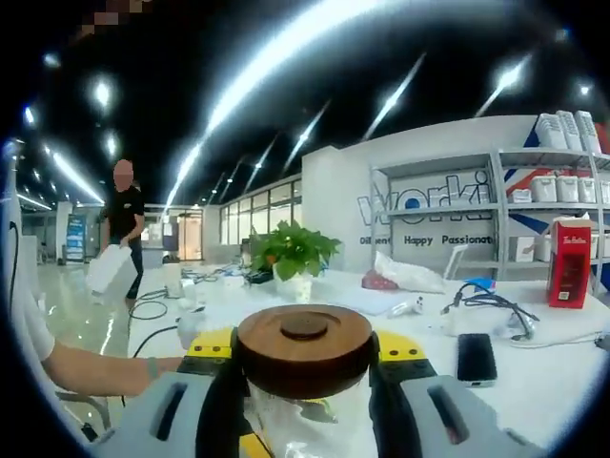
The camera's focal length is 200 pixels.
From the camera's viewpoint, is the spot at pixel [479, 194] closer in than the round brown lid at [304, 345]? Write 1 for yes and 0 for no.
0
closer one? the spot at pixel [338, 281] / the spot at pixel [358, 344]
spot at pixel [358, 344]
Which is nearer in depth, the spot at pixel [373, 173] or the spot at pixel [213, 136]?
spot at pixel [373, 173]
